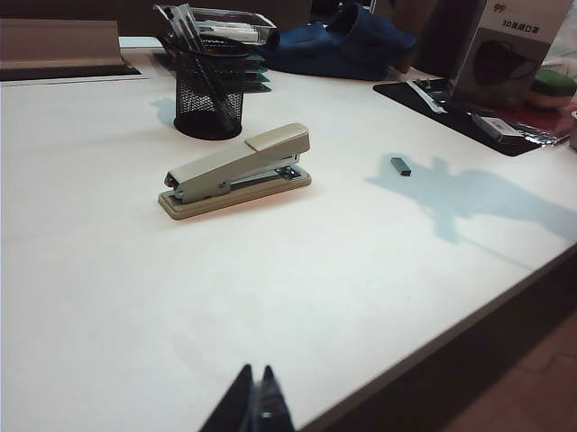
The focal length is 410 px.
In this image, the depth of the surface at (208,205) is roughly 37cm.
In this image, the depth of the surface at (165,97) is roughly 57cm.
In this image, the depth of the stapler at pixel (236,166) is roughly 37cm.
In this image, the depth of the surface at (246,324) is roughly 28cm.
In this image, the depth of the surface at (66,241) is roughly 31cm.
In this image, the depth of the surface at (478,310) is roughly 33cm.
